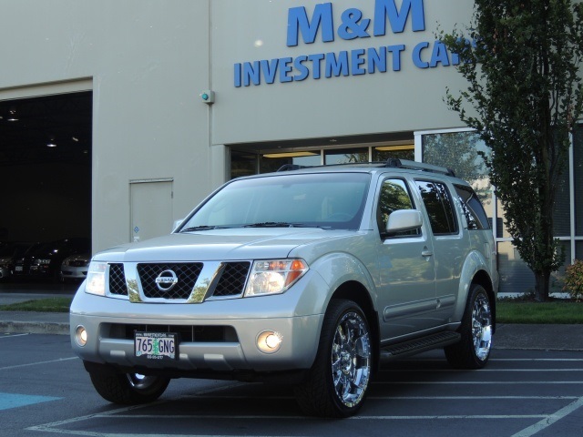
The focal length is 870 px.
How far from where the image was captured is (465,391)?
7598 mm

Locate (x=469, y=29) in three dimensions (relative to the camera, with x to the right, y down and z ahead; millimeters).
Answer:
(3185, -3381, 15625)

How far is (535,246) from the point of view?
48.4 feet

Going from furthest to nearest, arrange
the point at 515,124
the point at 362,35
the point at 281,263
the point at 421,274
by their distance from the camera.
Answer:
the point at 362,35 > the point at 515,124 > the point at 421,274 > the point at 281,263

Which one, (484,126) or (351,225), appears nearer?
(351,225)

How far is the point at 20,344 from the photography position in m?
12.6

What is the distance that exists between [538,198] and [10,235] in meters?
40.9

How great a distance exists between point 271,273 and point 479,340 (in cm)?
374

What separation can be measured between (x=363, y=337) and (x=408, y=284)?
39.9 inches

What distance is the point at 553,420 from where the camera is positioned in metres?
6.18

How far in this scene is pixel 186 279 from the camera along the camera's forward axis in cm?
620

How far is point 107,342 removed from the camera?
20.7ft

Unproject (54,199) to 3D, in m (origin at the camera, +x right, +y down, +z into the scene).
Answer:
(-13.89, -1.09, 51.12)

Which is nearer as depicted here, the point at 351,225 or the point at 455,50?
the point at 351,225

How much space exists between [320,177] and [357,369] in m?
1.93

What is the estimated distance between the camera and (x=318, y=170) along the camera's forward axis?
7930 mm

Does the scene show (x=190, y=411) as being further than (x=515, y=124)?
No

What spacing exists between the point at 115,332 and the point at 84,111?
29.6 meters

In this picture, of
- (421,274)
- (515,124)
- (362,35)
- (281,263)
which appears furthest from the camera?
(362,35)

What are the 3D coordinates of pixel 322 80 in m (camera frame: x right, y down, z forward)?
(0.63, -2.84, 18.00)

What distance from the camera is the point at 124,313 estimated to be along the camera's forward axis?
6.28 metres

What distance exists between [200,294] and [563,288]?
1082 cm

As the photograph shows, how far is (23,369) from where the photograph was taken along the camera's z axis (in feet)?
32.0
